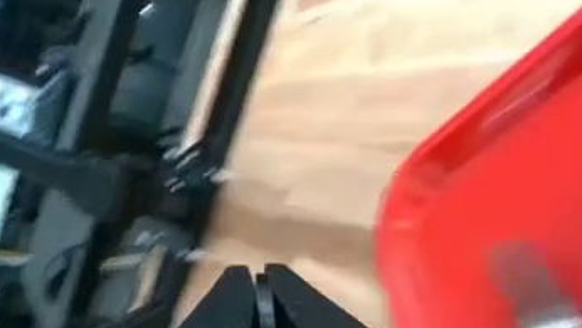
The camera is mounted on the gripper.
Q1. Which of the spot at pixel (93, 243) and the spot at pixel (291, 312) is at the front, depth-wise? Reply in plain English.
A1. Looking at the spot at pixel (93, 243) and the spot at pixel (291, 312), the camera sits closer to the spot at pixel (291, 312).

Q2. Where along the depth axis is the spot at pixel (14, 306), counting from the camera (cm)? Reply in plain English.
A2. Relative to the camera, the spot at pixel (14, 306) sits at a depth of 312.9cm.

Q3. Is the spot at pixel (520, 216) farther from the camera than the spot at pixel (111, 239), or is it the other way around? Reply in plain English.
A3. Comparing the spot at pixel (111, 239) and the spot at pixel (520, 216), the more distant object is the spot at pixel (111, 239).

